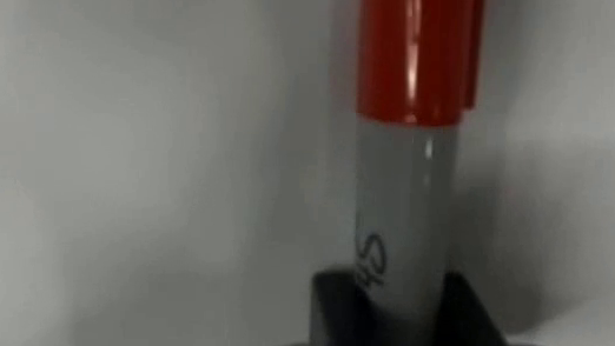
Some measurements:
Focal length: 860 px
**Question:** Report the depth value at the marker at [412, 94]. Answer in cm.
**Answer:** 14.4 cm.

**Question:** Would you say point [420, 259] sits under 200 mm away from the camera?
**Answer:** yes

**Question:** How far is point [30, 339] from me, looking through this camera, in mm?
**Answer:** About 167 mm from the camera.

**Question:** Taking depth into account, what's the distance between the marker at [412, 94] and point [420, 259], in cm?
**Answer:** About 2.8 cm, straight-line.

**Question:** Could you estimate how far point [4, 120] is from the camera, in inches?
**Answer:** Roughly 6.1 in from the viewpoint.

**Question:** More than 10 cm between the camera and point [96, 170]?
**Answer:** yes

